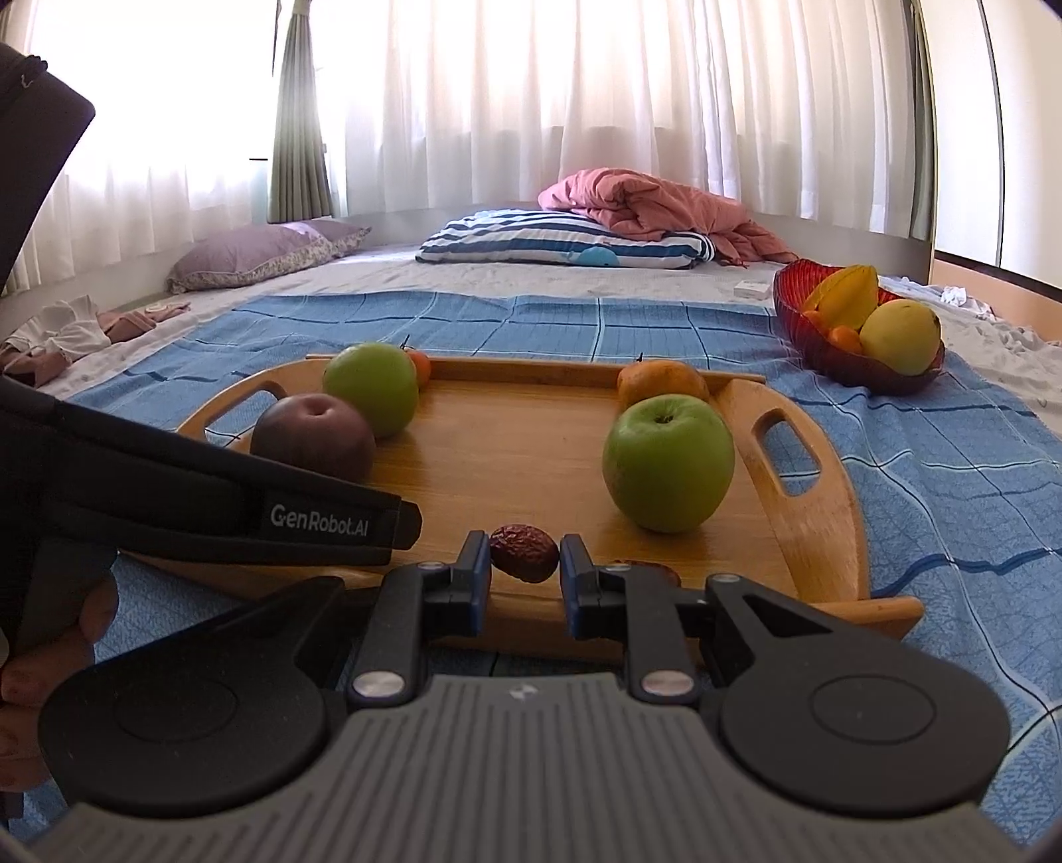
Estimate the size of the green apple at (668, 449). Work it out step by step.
Actual size ≈ 5.9 cm
Endpoints: (668, 395), (668, 533)
Apparent size = 533 - 395 = 138 px
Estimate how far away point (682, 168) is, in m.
1.454
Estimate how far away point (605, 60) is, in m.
1.317
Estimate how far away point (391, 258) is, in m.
1.321
